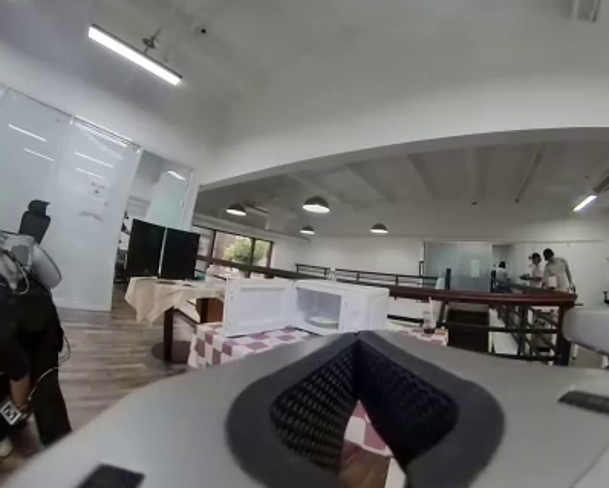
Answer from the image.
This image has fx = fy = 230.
Question: Locate the microwave with one point. If something is missing from the image, reply "N/A".
Answer: [306, 305]

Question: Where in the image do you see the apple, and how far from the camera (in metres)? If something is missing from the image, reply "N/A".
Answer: N/A

Question: The spot at [270, 97] vs the spot at [360, 54]: how much deeper into the scene is the first?
Answer: 0.97 meters

